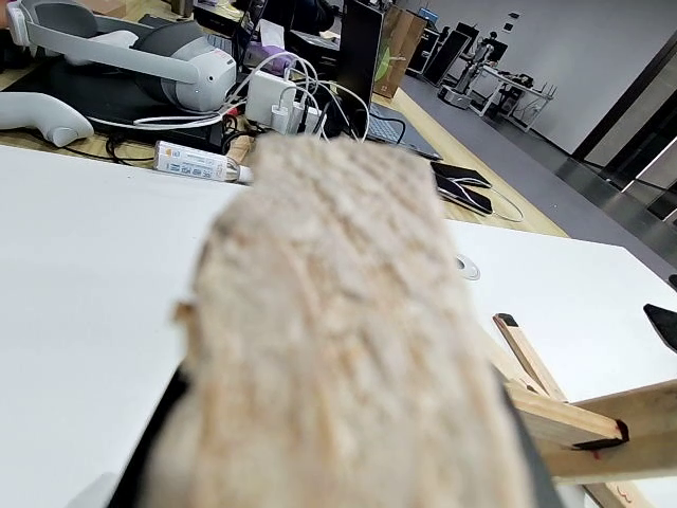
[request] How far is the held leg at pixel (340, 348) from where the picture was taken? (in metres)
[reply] 0.056 metres
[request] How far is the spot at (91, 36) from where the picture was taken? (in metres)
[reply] 0.481 metres
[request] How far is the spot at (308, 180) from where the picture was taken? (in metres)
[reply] 0.081 metres
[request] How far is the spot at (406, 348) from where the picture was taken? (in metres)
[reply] 0.058 metres
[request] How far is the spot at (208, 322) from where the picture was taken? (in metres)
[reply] 0.061 metres
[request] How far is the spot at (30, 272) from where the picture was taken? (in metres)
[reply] 0.255 metres
